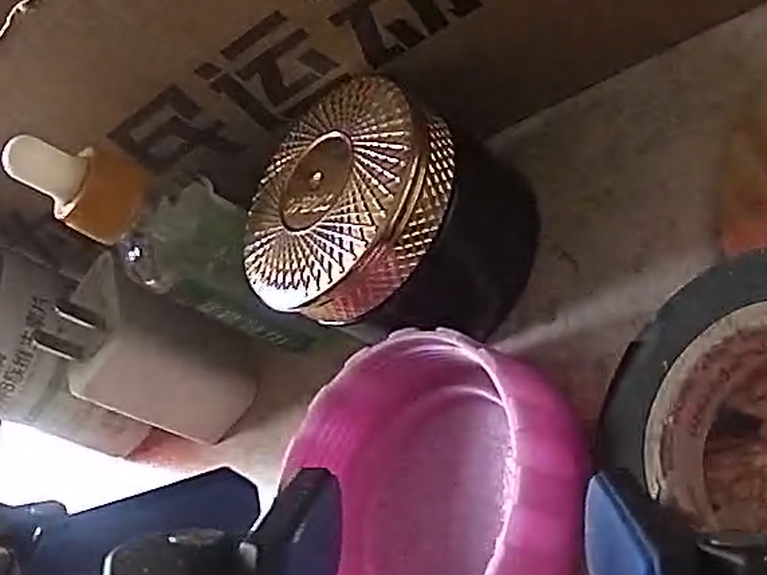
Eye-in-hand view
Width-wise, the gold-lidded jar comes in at 68 mm.
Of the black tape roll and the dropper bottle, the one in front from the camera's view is the black tape roll.
